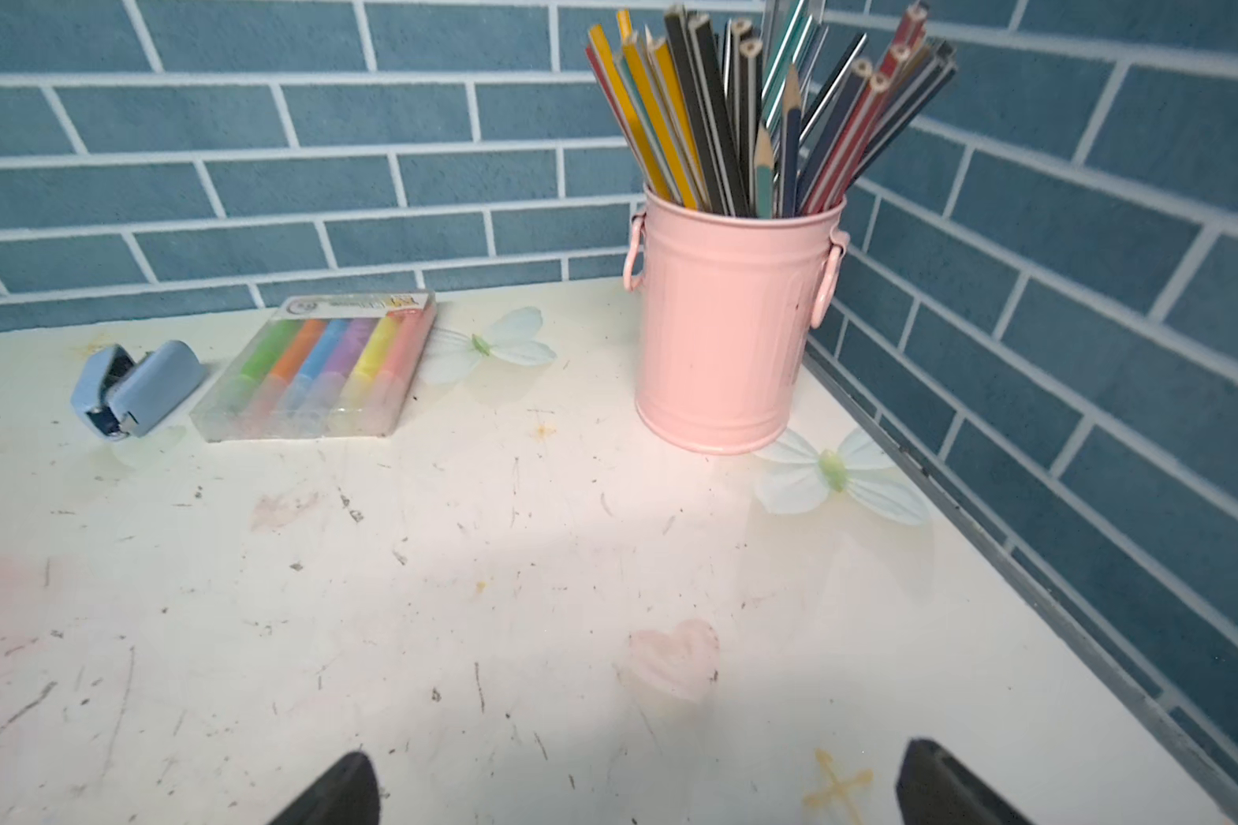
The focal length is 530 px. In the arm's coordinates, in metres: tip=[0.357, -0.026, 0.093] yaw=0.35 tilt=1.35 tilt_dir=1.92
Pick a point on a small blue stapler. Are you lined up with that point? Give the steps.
Small blue stapler: pixel (136, 388)
Spot straight below the gripper: below the image
Error right in the image ≈ -0.264 m
Error up in the image ≈ 0.210 m
Image right, in the arm's axes = (cos(yaw), sin(yaw)) = (cos(0.35), sin(0.35)) = (0.939, 0.343)
Image up, in the arm's axes = (-sin(yaw), cos(yaw)) = (-0.343, 0.939)
Move = error right × image right + error up × image up = -0.264 × (0.939, 0.343) + 0.210 × (-0.343, 0.939) = (-0.320, 0.107) m
Goal = tip + move = (0.357, -0.026) + (-0.320, 0.107) = (0.037, 0.081) m
Length of the move = √((-0.320)² + 0.107²) = 0.337 m
Lined up (within 0.02 m)? 0.337 ≥ 0.02, so no
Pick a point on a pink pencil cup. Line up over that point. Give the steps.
Pink pencil cup: pixel (729, 325)
Spot straight below the gripper: below the image
Error right in the image ≈ 0.049 m
Error up in the image ≈ 0.194 m
Image right, in the arm's axes = (cos(yaw), sin(yaw)) = (cos(0.35), sin(0.35)) = (0.939, 0.343)
Image up, in the arm's axes = (-sin(yaw), cos(yaw)) = (-0.343, 0.939)
Move = error right × image right + error up × image up = 0.049 × (0.939, 0.343) + 0.194 × (-0.343, 0.939) = (-0.021, 0.199) m
Goal = tip + move = (0.357, -0.026) + (-0.021, 0.199) = (0.336, 0.173) m
Length of the move = √((-0.021)² + 0.199²) = 0.200 m
Lined up before the move (within 0.02 m)? 0.200 ≥ 0.02, so no
